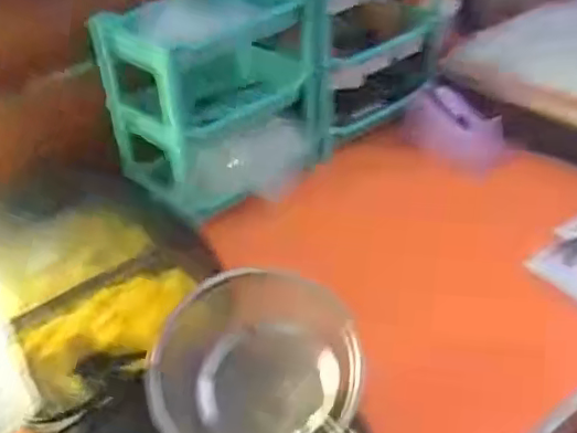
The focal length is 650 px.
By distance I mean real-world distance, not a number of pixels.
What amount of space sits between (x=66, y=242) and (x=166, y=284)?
0.593 feet

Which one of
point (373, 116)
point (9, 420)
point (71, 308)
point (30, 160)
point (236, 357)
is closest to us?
point (9, 420)

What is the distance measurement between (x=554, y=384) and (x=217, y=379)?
420 millimetres

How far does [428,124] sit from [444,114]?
0.03m

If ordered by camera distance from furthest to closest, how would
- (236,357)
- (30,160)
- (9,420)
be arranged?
(30,160) → (236,357) → (9,420)

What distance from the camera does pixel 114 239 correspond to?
1.00 meters

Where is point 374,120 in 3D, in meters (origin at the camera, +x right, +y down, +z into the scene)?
(0.160, -0.178, 1.246)

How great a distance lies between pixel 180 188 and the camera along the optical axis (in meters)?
1.02

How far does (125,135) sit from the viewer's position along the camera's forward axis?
3.599 ft

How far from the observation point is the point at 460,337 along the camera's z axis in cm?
90.1

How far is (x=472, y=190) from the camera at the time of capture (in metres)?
0.99

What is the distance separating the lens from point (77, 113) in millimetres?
1018

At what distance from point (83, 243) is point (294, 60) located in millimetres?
447

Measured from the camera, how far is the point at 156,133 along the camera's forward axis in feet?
3.22

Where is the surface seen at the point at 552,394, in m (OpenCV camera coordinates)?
(0.326, 0.222, 0.827)

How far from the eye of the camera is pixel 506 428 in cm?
84.4

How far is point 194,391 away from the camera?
0.73m

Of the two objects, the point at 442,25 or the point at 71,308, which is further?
the point at 442,25

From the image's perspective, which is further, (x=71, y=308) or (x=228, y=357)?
(x=71, y=308)

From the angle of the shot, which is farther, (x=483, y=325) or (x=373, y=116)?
(x=373, y=116)

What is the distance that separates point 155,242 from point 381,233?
0.35m

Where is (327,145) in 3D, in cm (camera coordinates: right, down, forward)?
(6.8, -12.7, 117.8)

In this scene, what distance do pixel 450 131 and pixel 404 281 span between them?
0.29 m
